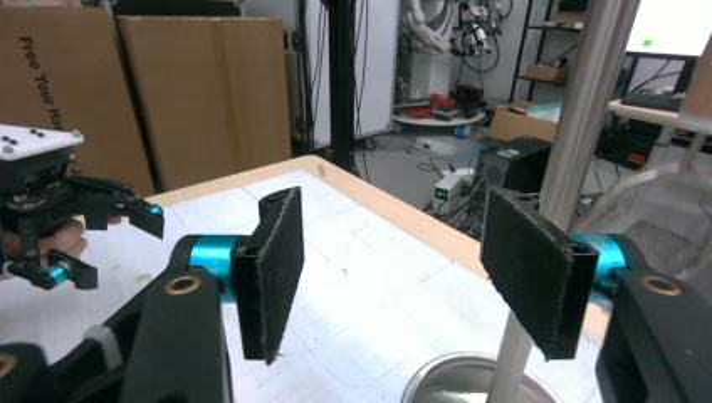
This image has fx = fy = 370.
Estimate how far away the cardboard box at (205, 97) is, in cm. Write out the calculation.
Actual size ~ 72.5 cm
Opposite edges: (141, 103), (285, 90)
Size in the image = sqrt((285 - 141)**2 + (103 - 90)**2) = 145 px
Depth = focal length * actual size / size in the image = 370 * 72.5 / 145 = 185.0 cm
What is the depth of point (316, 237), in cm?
54.6
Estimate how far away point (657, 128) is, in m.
2.31
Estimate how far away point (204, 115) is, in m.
1.82
